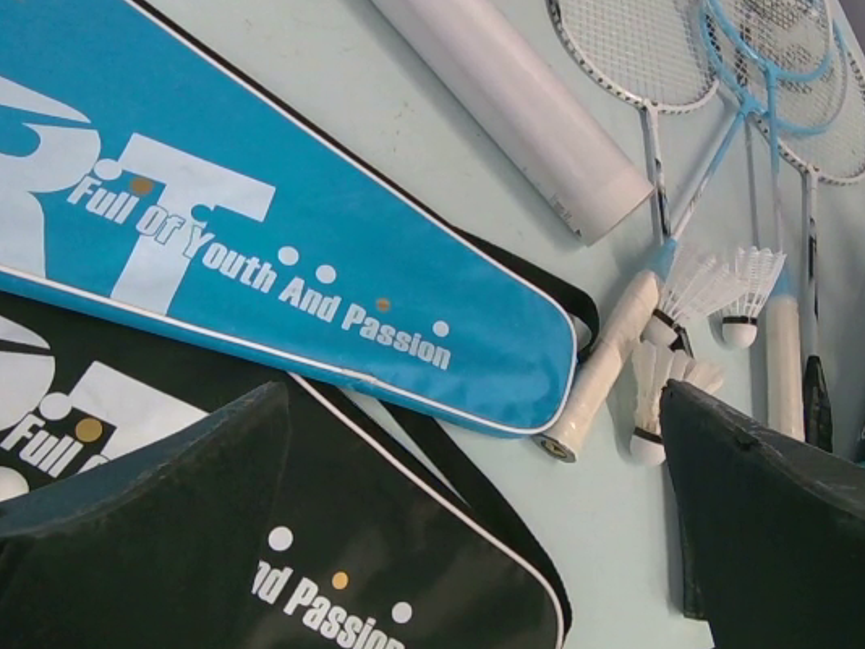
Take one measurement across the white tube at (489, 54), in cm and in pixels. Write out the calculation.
Physical size ~ 6.2 cm
Opposite edges: (450, 89), (516, 31)
Apparent size = sqrt((516 - 450)**2 + (89 - 31)**2) = 88 px
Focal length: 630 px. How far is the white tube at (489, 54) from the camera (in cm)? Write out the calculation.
Depth = focal length * physical size / apparent size = 630 * 6.2 / 88 = 44.4 cm
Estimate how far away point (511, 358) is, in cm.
40.7
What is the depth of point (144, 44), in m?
0.367
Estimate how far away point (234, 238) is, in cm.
36.0
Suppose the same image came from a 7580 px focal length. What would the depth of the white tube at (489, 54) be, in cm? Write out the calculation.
Depth = focal length * physical size / apparent size = 7580 * 6.2 / 88 = 534.0 cm
